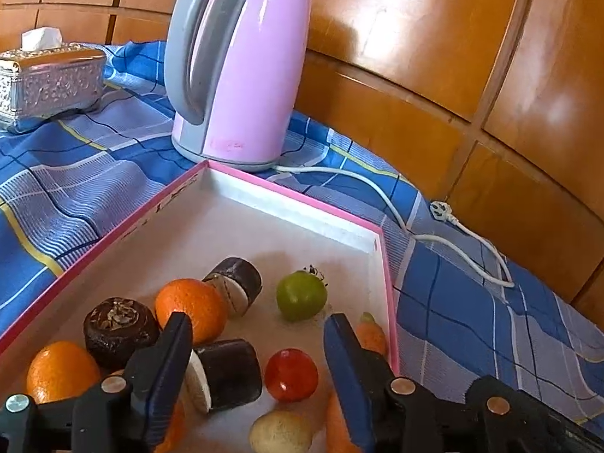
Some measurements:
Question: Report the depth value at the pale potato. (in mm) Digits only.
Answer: 127

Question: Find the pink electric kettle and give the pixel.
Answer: column 240, row 61

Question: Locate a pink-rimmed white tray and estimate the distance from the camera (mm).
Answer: column 291, row 209, 321 mm

